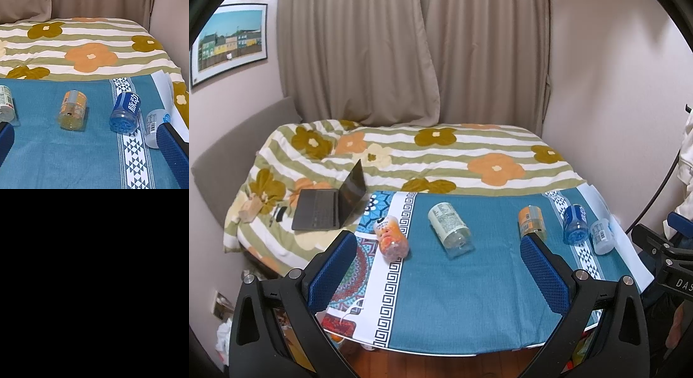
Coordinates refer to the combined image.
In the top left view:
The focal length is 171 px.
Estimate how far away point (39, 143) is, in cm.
36.8
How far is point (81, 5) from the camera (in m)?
1.473
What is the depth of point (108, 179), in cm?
30.0
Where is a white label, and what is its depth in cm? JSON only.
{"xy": [154, 124], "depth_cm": 34.4}
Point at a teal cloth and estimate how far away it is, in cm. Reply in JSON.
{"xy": [55, 153], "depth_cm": 34.9}
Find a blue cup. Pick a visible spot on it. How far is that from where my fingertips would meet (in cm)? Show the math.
Where the fingertips would meet: at (84, 122), depth ≈ 12.9 cm
Blue cup: at (125, 111), depth ≈ 36.4 cm
Ahead = object depth - fingertip depth = 36.4 - 12.9 = 23.5 cm
Right of the fingertips ≈ 9.1 cm
Down from the fingertips ≈ 4.3 cm
Distance = sqrt(ahead^2 + right^2 + down^2) = sqrt(23.5^2 + 9.1^2 + 4.3^2) = 25.6 cm
